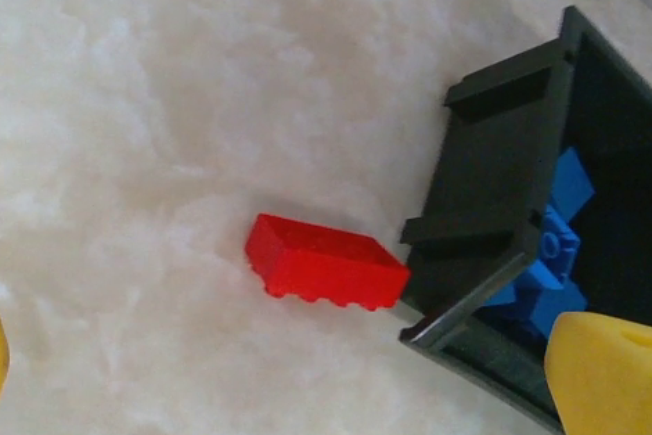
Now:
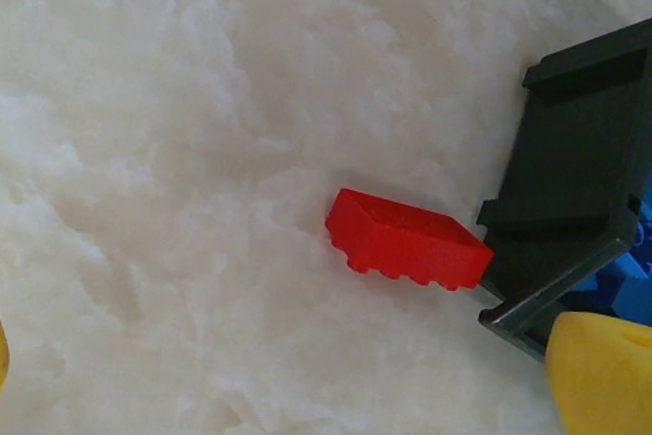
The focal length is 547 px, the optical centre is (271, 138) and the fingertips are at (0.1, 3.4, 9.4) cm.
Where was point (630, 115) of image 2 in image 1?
[536, 133]
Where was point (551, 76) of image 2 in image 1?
[470, 95]
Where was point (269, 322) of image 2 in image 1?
[186, 351]
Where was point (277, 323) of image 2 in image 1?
[195, 352]
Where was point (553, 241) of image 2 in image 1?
[467, 257]
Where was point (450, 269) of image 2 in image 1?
[369, 289]
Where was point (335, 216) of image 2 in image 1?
[254, 242]
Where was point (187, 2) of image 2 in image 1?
[99, 32]
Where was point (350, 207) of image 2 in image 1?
[268, 232]
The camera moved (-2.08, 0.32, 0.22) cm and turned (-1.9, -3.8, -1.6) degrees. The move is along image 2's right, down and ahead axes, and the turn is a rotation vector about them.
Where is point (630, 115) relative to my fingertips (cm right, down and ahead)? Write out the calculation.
In image 1: (536, 133)
Lens distortion: too large to triangulate
Depth by eye ~ 23.8 cm
Right of the camera ~ 15.8 cm
Down from the camera ~ -1.0 cm
Offset = (right, down, depth) - fingertips = (15.8, -1.0, 23.8) - (0.1, 3.4, 9.4) = (15.7, -4.4, 14.4) cm
Would closing now pinch that exact spot? no
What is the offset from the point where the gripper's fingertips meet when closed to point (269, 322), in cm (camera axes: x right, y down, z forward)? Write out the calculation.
In image 1: (186, 351)
Lens distortion: small
Corrected for the turn = (186, 351) rotated by (1.9, 3.8, 1.6) degrees = (218, 327)
Shift in x = 218 - 269 = -51 px
Pixels from centre = 218 - 271 = -53 px
Depth = (focal length * move right - pixels from centre * move ahead) / shift = (547 * (-2.08) - (-53) * 0.22) / (-51) = (-1137.76 - (-11.66)) / (-51) = -1126.1 / (-51) = 22.1 cm
Right of the camera = (x - centre x) * depth / focal length = (269 - 271) * 22.1 / 547 = -0.1 cm
Down from the camera = (y - centre y) * depth / focal length = (322 - 138) * 22.1 / 547 = 7.4 cm
Offset = (right, down, depth) - fingertips = (-0.1, 7.4, 22.1) - (0.1, 3.4, 9.4) = (-0.2, 4.0, 12.7) cm
Would closing now pinch that exact spot? no
